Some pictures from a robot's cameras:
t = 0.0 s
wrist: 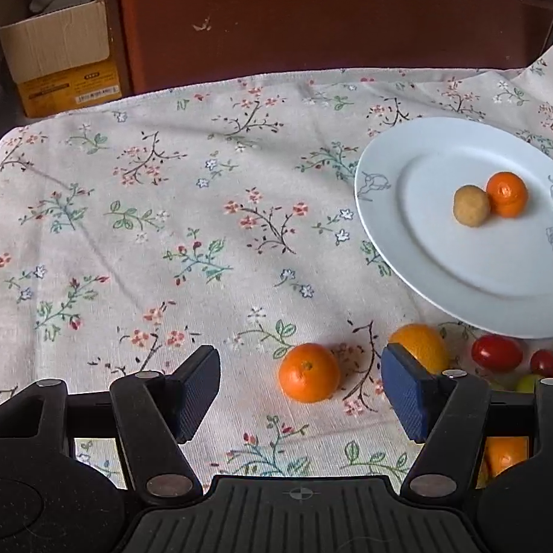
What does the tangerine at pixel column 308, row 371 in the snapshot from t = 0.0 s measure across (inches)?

1.2 in

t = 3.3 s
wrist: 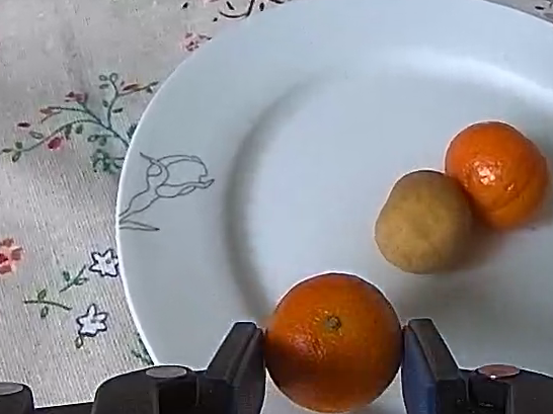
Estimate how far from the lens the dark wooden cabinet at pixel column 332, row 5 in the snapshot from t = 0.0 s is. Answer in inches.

13.2 in

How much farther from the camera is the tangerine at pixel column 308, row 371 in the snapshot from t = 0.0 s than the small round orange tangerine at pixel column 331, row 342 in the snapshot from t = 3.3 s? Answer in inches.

2.6 in

